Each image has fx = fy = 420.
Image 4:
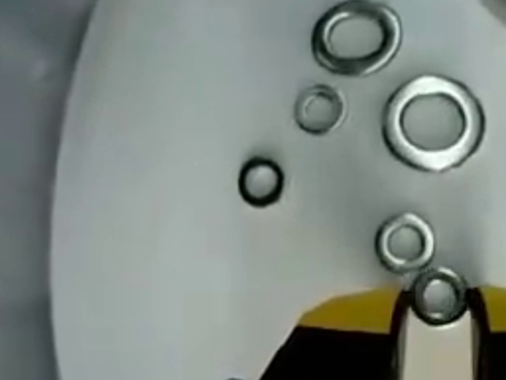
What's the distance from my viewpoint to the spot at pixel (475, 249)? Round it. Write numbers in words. twelve centimetres
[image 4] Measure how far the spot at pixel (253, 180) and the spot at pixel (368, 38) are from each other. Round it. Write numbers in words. seven centimetres
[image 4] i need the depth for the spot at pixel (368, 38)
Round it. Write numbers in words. fifteen centimetres
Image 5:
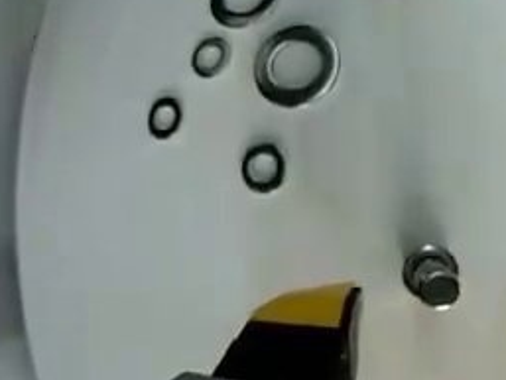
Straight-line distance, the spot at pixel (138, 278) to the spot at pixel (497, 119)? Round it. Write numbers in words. sixteen centimetres
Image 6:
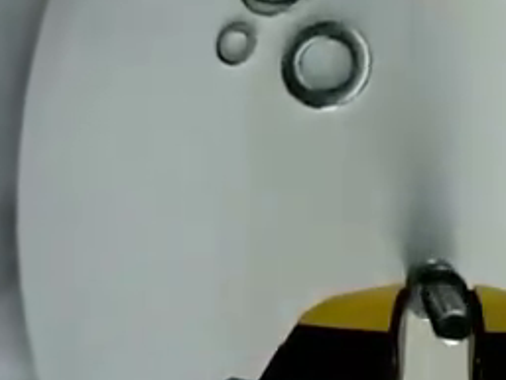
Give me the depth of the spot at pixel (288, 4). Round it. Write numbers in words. seventeen centimetres
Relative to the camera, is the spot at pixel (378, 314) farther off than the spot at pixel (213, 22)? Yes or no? no
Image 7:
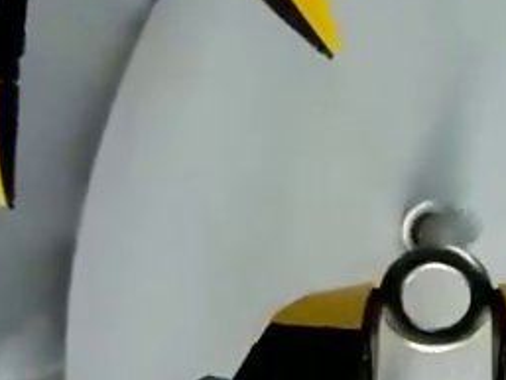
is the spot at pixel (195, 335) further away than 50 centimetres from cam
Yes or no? no
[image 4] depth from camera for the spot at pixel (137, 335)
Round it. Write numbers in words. sixteen centimetres
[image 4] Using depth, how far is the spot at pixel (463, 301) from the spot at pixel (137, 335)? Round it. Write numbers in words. twelve centimetres
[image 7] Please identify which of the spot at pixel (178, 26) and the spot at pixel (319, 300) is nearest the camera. the spot at pixel (319, 300)
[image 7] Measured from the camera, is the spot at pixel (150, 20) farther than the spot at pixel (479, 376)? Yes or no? yes
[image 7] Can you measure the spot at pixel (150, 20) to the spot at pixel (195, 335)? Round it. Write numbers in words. twenty-one centimetres
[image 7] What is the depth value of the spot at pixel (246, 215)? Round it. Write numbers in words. twenty-five centimetres
